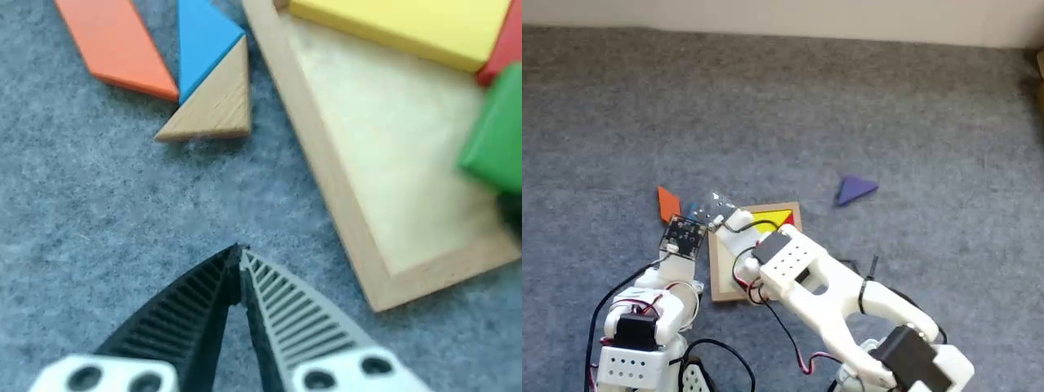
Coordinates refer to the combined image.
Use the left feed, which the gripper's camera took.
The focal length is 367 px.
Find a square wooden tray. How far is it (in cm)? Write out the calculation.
Location: (319, 159)
Endpoints: (307, 160), (478, 87)
Apparent span = sqrt((478 - 307)^2 + (160 - 87)^2) = 186 px
Actual span: about 6.3 cm
Depth = focal length * actual span / apparent span = 367 * 6.3 / 186 = 12.4 cm
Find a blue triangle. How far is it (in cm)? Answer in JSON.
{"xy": [204, 37], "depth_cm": 13.0}
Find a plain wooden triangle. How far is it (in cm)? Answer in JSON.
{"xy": [214, 107], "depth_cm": 12.7}
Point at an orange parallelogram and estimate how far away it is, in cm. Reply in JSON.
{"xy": [113, 40], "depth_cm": 13.3}
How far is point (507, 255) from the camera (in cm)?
11.6
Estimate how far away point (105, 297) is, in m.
0.137
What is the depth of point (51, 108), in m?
0.144
